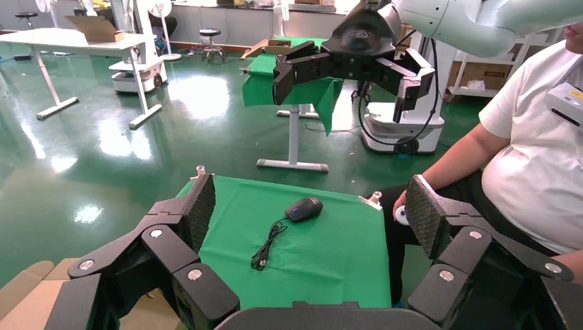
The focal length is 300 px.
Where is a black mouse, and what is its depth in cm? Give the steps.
Location: (303, 208)
Edges: (286, 216), (321, 202)
Size in the image = √((321 - 286)² + (216 - 202)²) = 38 px
Real size ≈ 10.6 cm
Distance = focal length · real size / size in the image = 300 · 10.6 / 38 = 83.7 cm
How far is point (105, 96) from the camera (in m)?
3.723
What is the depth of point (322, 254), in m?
0.718
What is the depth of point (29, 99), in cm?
351.1
